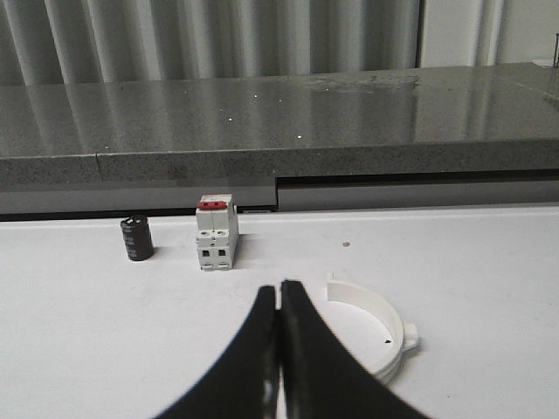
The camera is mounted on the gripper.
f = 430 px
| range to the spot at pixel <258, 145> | 55.8cm |
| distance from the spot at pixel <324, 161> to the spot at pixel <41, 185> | 38.8cm |
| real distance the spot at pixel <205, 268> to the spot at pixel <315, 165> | 18.9cm |
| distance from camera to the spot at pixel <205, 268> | 47.4cm |
